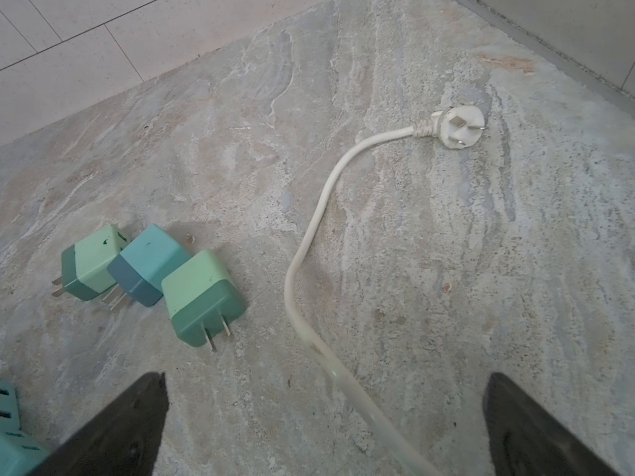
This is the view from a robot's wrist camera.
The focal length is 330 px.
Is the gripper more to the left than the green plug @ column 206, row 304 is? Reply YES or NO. NO.
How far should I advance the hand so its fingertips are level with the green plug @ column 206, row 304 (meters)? 0.099 m.
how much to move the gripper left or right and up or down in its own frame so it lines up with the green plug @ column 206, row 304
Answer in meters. Left 0.066 m, down 0.060 m.
